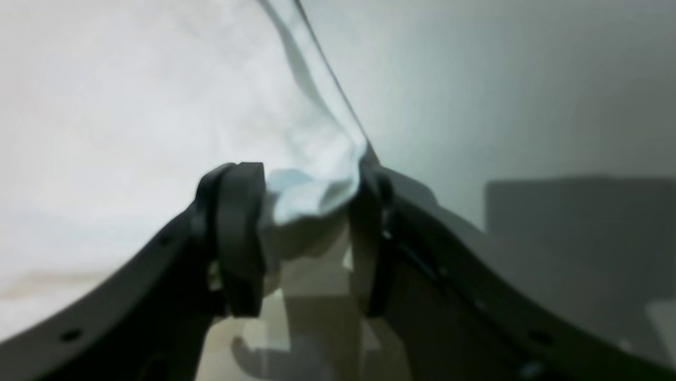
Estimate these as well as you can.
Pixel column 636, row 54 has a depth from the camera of 9.9 centimetres.
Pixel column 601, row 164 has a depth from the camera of 10.3 centimetres.
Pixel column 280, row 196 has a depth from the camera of 10.7 centimetres.
